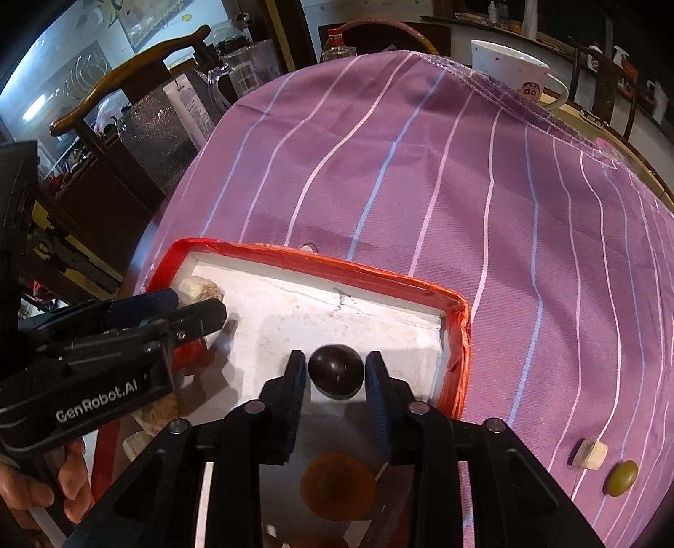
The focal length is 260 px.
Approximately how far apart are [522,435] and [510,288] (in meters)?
0.086

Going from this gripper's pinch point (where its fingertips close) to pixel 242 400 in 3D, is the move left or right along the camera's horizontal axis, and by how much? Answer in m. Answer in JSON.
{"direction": "left", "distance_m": 0.054}

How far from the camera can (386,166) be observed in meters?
0.170

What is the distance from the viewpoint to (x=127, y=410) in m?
0.058

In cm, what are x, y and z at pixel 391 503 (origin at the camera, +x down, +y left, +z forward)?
(10.8, -3.0, 9.6)

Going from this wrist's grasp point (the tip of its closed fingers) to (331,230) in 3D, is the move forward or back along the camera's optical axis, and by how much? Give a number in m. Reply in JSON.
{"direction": "forward", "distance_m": 0.034}

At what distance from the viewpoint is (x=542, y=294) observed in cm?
12.5

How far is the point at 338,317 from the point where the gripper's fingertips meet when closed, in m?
0.028

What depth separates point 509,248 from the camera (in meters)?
0.142

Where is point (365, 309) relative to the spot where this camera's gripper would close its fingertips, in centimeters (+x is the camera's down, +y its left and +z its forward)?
(-2.6, -1.7, 1.8)

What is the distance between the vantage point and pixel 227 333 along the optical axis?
6.15 inches

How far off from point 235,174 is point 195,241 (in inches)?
2.87

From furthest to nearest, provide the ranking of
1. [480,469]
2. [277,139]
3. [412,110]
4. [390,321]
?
[412,110]
[277,139]
[390,321]
[480,469]

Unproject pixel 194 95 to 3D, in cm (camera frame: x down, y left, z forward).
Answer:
(-21.7, 15.5, 19.6)

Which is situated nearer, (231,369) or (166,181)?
(231,369)

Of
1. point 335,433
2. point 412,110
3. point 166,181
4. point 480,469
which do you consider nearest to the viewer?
point 480,469

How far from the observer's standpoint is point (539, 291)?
12.6cm

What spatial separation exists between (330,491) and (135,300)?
0.154 meters

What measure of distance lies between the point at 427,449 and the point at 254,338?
0.120 m

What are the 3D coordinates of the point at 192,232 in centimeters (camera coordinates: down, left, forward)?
(-5.0, 12.1, 19.6)

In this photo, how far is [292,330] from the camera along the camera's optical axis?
0.149 meters

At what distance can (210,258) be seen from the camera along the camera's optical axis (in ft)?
0.576

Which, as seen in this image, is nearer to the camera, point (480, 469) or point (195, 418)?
point (480, 469)

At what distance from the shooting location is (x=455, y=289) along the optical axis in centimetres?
13.5

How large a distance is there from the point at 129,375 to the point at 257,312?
0.101m

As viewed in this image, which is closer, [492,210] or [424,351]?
[424,351]

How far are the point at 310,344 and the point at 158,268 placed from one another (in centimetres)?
12.5
